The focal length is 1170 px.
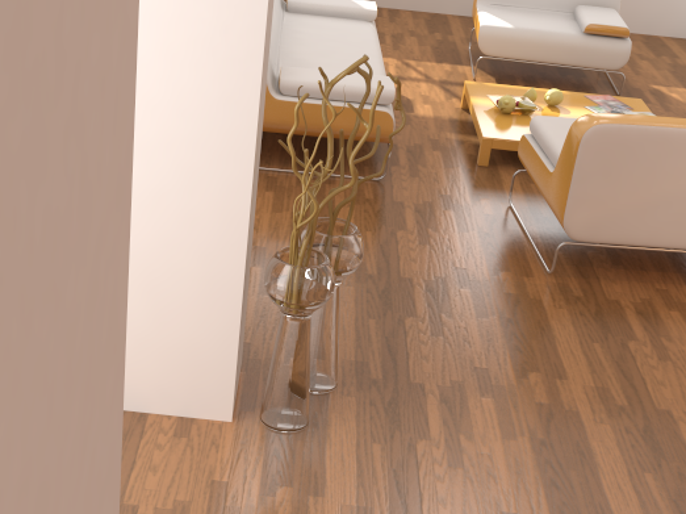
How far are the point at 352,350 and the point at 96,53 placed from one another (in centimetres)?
328

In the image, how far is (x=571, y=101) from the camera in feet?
21.3

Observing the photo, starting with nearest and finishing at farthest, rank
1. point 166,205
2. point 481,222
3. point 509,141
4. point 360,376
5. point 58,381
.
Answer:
1. point 58,381
2. point 166,205
3. point 360,376
4. point 481,222
5. point 509,141

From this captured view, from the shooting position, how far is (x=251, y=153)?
311 cm

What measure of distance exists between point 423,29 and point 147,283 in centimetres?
550

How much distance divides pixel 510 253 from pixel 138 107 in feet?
7.28

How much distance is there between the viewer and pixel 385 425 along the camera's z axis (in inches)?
139

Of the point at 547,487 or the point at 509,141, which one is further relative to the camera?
the point at 509,141

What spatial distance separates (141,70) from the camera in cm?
301

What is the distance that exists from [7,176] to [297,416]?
2955 mm

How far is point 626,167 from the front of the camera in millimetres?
4488

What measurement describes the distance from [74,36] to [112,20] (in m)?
0.12

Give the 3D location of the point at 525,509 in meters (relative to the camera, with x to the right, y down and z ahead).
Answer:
(0.50, 0.70, 3.23)

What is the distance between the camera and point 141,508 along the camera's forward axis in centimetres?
302

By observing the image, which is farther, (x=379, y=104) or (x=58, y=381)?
(x=379, y=104)

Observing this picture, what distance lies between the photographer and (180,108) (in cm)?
305

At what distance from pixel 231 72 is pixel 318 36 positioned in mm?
3425

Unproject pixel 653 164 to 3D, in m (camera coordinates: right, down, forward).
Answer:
(1.17, -0.35, 4.49)

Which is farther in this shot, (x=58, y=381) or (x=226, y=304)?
(x=226, y=304)

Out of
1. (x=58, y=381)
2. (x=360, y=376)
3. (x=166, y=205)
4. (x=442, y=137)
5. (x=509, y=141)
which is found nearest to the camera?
(x=58, y=381)

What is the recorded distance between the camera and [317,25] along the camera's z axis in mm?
6582

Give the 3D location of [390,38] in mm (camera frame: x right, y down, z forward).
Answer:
(324, -1489, 8029)

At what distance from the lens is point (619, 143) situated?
175 inches
